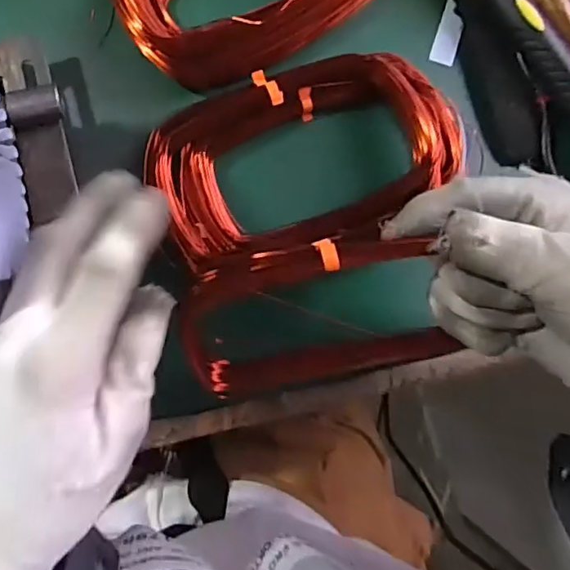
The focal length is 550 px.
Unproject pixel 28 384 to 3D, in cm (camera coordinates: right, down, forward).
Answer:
(-9.0, 3.2, 18.9)

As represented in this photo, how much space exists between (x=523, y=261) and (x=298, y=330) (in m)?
0.128

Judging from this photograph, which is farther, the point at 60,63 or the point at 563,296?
the point at 60,63

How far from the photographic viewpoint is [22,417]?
0.192 m

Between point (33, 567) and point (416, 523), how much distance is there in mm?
366

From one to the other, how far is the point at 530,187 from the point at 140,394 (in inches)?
7.14

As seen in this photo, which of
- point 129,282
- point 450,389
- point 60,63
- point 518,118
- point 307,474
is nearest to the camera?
point 129,282

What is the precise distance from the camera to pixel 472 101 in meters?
0.383

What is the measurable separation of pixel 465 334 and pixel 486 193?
70 millimetres

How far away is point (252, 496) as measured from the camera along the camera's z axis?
438mm

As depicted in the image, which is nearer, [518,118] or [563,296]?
[563,296]

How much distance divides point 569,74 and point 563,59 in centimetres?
1.1

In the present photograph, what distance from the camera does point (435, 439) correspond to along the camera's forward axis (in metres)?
1.234

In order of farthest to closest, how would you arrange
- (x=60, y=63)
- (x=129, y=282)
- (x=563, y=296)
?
(x=60, y=63) → (x=563, y=296) → (x=129, y=282)

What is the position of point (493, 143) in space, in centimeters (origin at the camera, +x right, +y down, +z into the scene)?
(13.2, -10.0, 38.5)

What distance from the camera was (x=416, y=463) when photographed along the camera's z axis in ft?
4.124

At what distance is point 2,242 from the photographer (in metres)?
0.223

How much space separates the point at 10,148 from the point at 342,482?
37.0cm

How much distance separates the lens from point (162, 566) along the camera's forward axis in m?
0.297

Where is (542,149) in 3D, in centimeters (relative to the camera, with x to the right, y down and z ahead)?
(16.1, -9.5, 38.7)

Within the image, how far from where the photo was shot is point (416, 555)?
50.5 cm

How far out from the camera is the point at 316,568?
0.301m

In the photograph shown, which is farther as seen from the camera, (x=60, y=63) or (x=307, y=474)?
(x=307, y=474)
